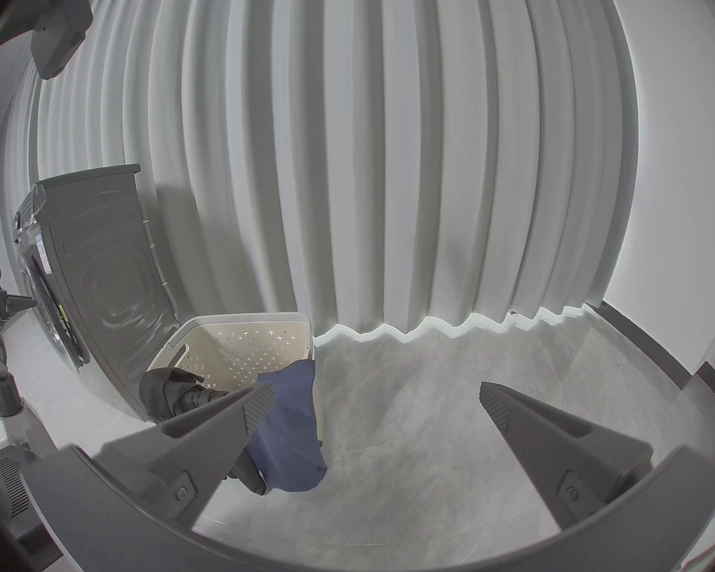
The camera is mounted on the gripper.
Tell me how far into the scene pixel column 275, row 458 sits, measured from the camera. [centimetres] Digits only. Answer: 37.5
Tell me how far into the scene pixel column 419, row 165 sits, measured from the camera. [centimetres] Digits only. Answer: 64.5
Tell me how far into the scene pixel column 338, row 156 sits, measured from the camera. [centimetres] Digits only. Answer: 68.6
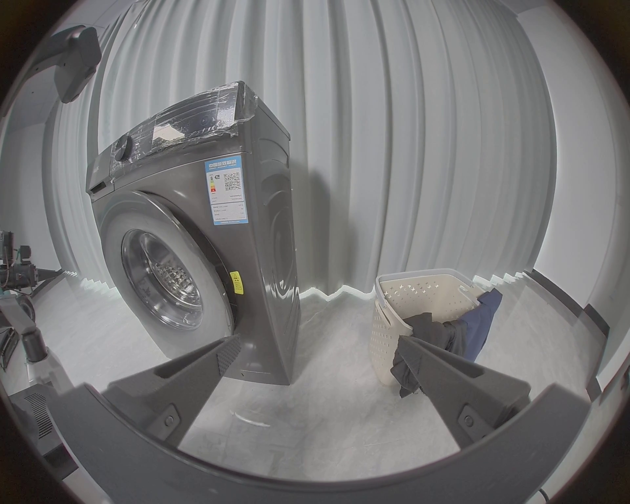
Tell me how far into the scene pixel column 261, row 338 sits, measured from the camera. [centimetres] Digits only. Answer: 39.3
Tell me how far into the scene pixel column 329, row 165 sits, measured from the camera. [centimetres] Digits only. Answer: 70.0
Tell me how far into the scene pixel column 263, row 277 sits, measured from the camera. [centimetres] Digits only. Answer: 32.2
